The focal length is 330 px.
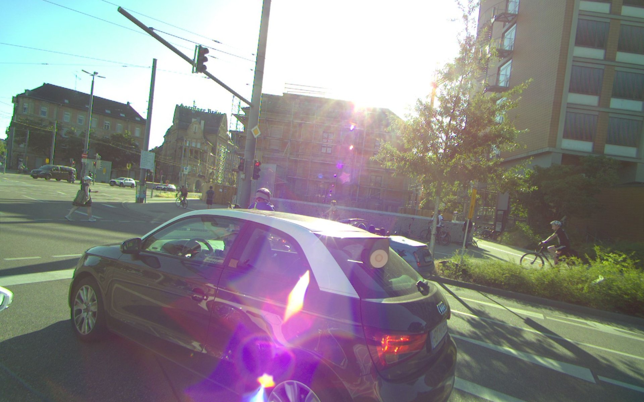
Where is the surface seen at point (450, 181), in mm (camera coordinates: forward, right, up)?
(9343, 3596, 779)

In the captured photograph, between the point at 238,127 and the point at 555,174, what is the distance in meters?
31.0

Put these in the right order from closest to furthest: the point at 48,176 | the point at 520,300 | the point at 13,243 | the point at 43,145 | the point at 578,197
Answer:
the point at 13,243 < the point at 520,300 < the point at 578,197 < the point at 48,176 < the point at 43,145

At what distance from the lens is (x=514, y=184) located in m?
8.97

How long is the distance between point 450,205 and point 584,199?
23339 mm

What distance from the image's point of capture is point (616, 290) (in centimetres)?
769

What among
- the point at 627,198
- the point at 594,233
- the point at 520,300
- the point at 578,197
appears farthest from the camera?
the point at 594,233

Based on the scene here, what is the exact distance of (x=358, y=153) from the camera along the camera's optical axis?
38.7 meters

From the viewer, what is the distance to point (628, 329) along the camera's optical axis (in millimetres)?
6519

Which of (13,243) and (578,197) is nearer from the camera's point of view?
(13,243)

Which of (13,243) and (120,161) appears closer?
(13,243)

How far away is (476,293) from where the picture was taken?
8.15 meters

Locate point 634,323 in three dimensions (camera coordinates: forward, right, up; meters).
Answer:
(7.12, 6.69, -2.35)

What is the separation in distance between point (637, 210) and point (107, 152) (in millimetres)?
86234

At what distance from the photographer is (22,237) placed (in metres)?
7.81

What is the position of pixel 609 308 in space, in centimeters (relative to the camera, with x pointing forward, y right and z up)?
(761, 657, -218)

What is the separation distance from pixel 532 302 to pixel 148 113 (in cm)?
2625

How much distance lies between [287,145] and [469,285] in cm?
3168

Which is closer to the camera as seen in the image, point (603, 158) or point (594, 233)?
point (603, 158)

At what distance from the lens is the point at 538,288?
27.7 ft

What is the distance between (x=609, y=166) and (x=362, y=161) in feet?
70.7

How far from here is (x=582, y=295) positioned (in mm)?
7853

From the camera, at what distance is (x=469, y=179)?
9.18m
